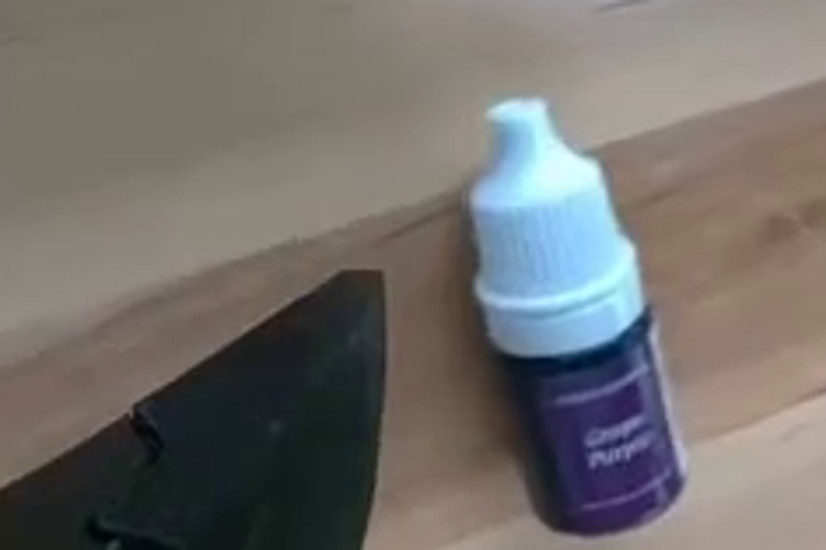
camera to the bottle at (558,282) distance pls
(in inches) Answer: I'd say 5.1 inches.
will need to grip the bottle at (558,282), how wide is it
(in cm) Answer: Close to 1.9 centimeters.
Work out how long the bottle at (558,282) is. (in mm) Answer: Best guess, 55 millimeters.
